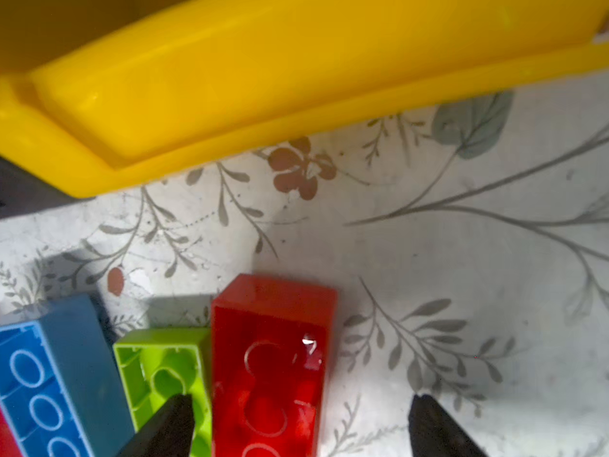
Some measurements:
depth from camera for the green brick at 161,366
Give it in mm. Roughly is fine. Format: JSON
=> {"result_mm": 110}
Is the spot at pixel 498,127 nearer the camera than the spot at pixel 15,378, or is it the reverse? Format: JSON
=> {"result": "spot at pixel 498,127"}
How far is the spot at pixel 60,230 from me, looking through this camera in mm? Roughly is fine. Format: JSON
=> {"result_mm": 119}
The upside-down red brick at 266,385 is how far from the camera in mm? Roughly is fine. Format: JSON
=> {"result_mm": 90}
What's the distance from my viewpoint to the spot at pixel 4,346 in mm? Roughly is fine. Format: JSON
=> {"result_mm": 110}
What depth would a depth sensor at the camera report for the spot at pixel 157,52 in mm? Roughly is fine. Format: JSON
=> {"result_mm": 51}
Report the depth value at the spot at pixel 191,158. Give it in mm. Roughly is fine. Format: JSON
=> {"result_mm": 66}
